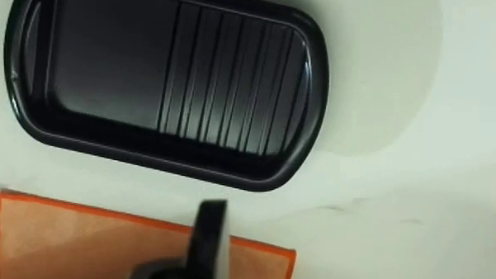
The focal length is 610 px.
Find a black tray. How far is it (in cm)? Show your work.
Pixel: (166, 69)
Edges: (6, 38), (323, 110)
Size in pixels = √((323 − 6)² + (110 − 38)²) = 325 px
True size ≈ 25.5 cm
Depth = focal length × true size ÷ size in pixels = 610 × 25.5 ÷ 325 = 47.9 cm
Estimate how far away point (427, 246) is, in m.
0.534
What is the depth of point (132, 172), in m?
0.533
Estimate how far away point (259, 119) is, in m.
0.505
